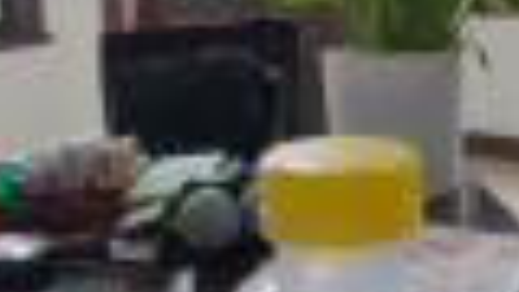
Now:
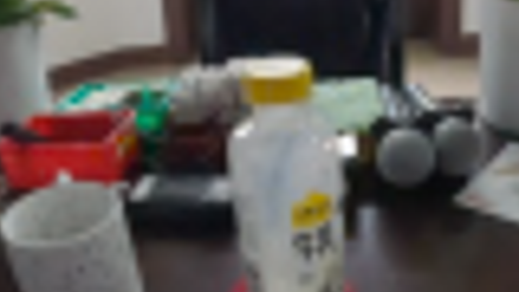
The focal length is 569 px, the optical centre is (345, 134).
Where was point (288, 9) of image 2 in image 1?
[179, 96]
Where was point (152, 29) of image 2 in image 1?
[93, 128]
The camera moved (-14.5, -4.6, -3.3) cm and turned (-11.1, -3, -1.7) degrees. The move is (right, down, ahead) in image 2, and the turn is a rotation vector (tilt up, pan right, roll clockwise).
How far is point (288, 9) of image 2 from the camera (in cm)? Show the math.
Match in image 1: (179, 96)
Lens distortion: too large to triangulate
Depth ≈ 104.3 cm
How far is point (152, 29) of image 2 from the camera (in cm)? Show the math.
Match in image 1: (93, 128)
Lens distortion: too large to triangulate
Depth ≈ 340.9 cm
